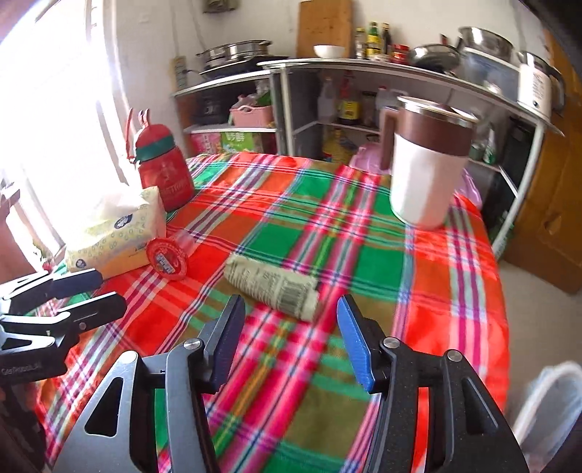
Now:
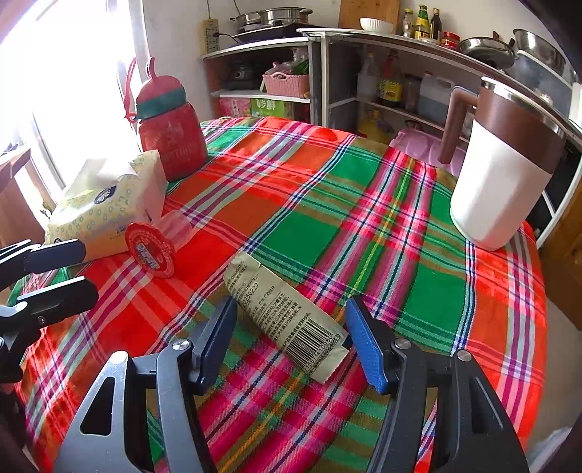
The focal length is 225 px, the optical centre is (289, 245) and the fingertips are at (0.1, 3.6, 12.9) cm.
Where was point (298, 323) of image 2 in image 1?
[281, 286]
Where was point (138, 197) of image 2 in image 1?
[151, 221]
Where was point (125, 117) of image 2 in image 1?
[127, 158]
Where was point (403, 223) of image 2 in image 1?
[351, 220]
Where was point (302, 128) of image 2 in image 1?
[269, 159]
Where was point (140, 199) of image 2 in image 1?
[153, 224]
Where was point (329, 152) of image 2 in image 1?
[291, 176]
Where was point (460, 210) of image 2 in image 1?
[397, 204]
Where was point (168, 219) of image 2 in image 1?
[177, 236]
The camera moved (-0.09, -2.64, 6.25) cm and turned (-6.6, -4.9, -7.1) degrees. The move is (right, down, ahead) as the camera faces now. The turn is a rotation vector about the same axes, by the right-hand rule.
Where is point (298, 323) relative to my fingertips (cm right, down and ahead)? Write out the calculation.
In image 1: (281, 286)
Lens distortion: small
Without the rotation = (281, 286) rotated by (6.6, 4.9, 7.1) degrees = (297, 260)
Parallax in y = 260 - 323 = -63 px
Pixels from centre = 260 - 245 = 15 px
Depth = (focal length * move down - pixels from centre * move ahead) / parallax = (225 * (-2.64) - 15 * 6.25) / (-63) = (-594 - 93.75) / (-63) = -687.75 / (-63) = 10.9 cm
Right of the camera: about 0.5 cm
Down from the camera: about 4.0 cm
Offset = (right, down, depth) - fingertips = (0.5, 4.0, 10.9) - (0.1, 3.6, 12.9) = (0.4, 0.4, -2.0) cm
Would the fingertips close on that exact spot? yes
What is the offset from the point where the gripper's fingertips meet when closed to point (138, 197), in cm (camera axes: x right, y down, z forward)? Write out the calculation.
In image 1: (151, 221)
Lens distortion: too large to triangulate
Depth by eye: about 14.5 cm
Right of the camera: about -11.9 cm
Down from the camera: about -3.8 cm
Offset = (right, down, depth) - fingertips = (-11.9, -3.8, 14.5) - (0.1, 3.6, 12.9) = (-12.0, -7.4, 1.6) cm
Would the fingertips close on that exact spot? no
